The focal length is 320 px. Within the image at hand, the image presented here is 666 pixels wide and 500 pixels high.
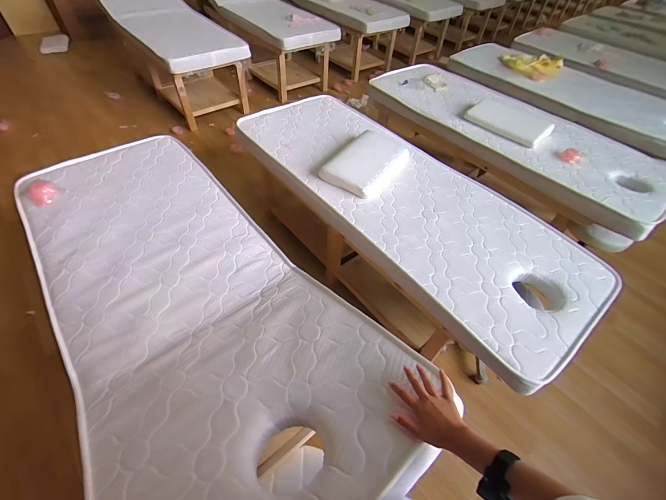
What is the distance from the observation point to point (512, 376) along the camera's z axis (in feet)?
3.354

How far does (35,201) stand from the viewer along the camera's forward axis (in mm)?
1297

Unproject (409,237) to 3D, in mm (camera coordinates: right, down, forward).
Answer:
(318, -51, 1317)

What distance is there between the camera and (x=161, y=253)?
46.01 inches

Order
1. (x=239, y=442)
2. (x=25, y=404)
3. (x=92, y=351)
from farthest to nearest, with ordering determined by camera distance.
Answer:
(x=25, y=404) > (x=92, y=351) > (x=239, y=442)

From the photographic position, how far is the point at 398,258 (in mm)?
1234

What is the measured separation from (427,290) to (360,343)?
17.03 inches

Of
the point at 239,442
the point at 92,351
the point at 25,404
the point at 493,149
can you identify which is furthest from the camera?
the point at 493,149

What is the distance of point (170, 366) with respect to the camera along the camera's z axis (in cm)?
86.7

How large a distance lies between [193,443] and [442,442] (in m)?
0.511

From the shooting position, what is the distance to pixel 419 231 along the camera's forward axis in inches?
52.74

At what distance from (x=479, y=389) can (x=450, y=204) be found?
954mm

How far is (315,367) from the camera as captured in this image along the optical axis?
0.788 m

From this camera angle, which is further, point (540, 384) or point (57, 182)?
point (57, 182)

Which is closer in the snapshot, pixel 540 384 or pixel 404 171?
pixel 540 384

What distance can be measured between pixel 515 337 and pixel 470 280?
0.799 ft

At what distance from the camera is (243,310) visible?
1.023 metres

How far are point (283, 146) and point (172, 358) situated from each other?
1205mm

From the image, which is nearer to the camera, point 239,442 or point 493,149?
point 239,442

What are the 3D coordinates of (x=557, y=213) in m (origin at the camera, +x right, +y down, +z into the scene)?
(1.506, -0.247, 2.134)

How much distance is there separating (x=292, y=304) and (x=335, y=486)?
517 mm

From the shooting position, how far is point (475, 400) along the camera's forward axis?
1.587 metres

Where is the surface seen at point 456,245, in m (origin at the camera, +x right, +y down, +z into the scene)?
(0.512, -0.020, 1.319)
